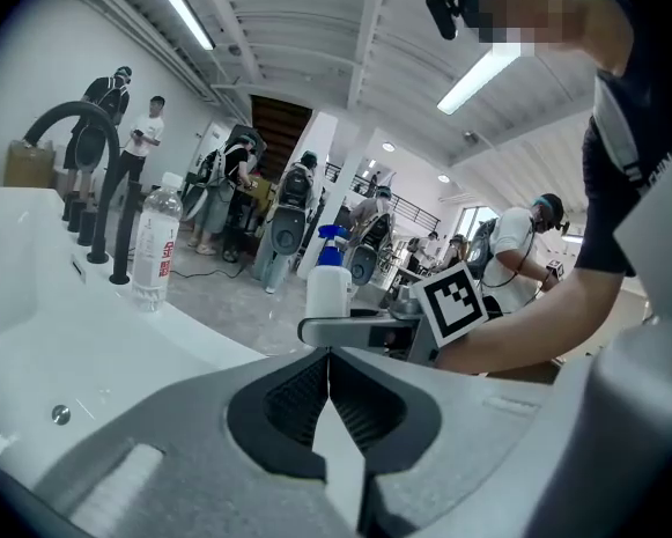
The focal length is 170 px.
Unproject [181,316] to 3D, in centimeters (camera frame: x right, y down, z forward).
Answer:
(-29.0, 9.2, 25.7)

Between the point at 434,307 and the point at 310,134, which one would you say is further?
the point at 310,134

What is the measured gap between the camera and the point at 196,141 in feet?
9.29

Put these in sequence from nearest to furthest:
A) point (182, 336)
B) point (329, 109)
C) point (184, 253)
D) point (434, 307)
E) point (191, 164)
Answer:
1. point (434, 307)
2. point (182, 336)
3. point (184, 253)
4. point (329, 109)
5. point (191, 164)

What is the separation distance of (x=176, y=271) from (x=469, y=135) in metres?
3.37

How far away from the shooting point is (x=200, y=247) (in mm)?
1742

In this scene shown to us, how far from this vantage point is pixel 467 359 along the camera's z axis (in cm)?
16.2

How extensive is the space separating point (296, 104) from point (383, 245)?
285.5 cm

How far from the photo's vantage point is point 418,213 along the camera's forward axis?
14.902 ft

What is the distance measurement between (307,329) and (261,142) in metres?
3.79

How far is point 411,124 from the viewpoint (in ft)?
6.82

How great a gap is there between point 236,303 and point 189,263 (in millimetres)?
763

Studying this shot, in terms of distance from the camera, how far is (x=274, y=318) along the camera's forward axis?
4.549 ft

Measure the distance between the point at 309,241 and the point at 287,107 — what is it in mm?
2602

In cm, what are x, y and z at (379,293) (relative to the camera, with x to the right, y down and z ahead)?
(78.8, 43.9, 306.4)

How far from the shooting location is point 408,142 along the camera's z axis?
2.26 m

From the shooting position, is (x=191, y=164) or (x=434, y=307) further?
(x=191, y=164)

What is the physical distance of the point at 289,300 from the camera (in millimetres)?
1811

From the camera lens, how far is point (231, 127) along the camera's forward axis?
11.729 ft

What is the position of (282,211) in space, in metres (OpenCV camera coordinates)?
(-0.503, -0.547, 1.553)

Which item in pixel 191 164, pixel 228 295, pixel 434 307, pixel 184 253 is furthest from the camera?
pixel 191 164

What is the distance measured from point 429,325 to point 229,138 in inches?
145.90
